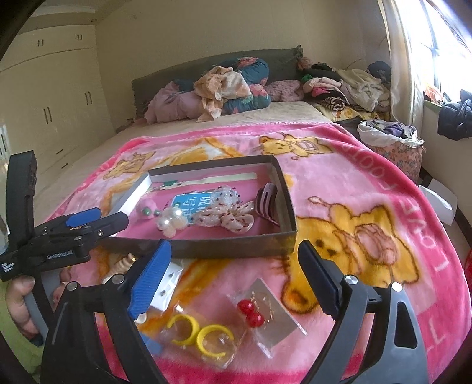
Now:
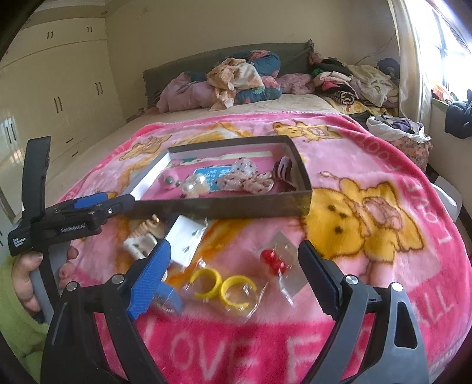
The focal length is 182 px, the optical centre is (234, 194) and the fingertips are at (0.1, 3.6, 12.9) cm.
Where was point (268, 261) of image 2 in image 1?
[245, 313]
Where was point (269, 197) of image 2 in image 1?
[247, 240]
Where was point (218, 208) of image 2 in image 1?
[194, 248]
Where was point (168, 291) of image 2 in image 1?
[146, 338]
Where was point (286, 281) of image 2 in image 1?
[264, 332]
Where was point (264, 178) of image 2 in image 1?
[245, 212]
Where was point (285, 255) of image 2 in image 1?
[263, 307]
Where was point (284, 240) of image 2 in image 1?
[263, 289]
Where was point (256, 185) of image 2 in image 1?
[234, 224]
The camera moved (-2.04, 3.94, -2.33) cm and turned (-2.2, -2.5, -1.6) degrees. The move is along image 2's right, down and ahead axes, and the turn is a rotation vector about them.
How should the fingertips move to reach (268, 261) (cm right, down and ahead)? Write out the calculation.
In image 1: (245, 313)
Lens distortion: too large to triangulate
Estimated depth ≈ 17.3 cm
Right of the camera ≈ 3.5 cm
Down from the camera ≈ 6.9 cm
From the fingertips = (right, down, depth) - fingertips = (3.5, 6.9, 17.3) - (0.1, 3.6, 12.9) = (3.4, 3.3, 4.4) cm
Between the fingers? no
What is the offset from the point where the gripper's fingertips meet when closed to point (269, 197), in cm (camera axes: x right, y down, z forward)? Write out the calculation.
In image 1: (247, 240)
Lens distortion: small
With the camera's turn undone = (247, 240) rotated by (2.2, 2.5, 1.6) degrees = (254, 233)
Parallax in y = 233 - 197 = 36 px
Pixels from centre = 233 - 194 = 39 px
Depth = (focal length · move down - pixels from centre · move ahead) / parallax = (182 · 3.94 - 39 · (-2.33)) / 36 = (717.08 - (-90.87)) / 36 = 807.95 / 36 = 22.4 cm
Right of the camera = (x - centre x) · depth / focal length = (269 - 234) · 22.4 / 182 = 4.3 cm
Down from the camera = (y - centre y) · depth / focal length = (197 - 194) · 22.4 / 182 = 0.4 cm
From the fingertips = (right, down, depth) - fingertips = (4.3, 0.4, 22.4) - (0.1, 3.6, 12.9) = (4.2, -3.2, 9.5) cm
Between the fingers? no
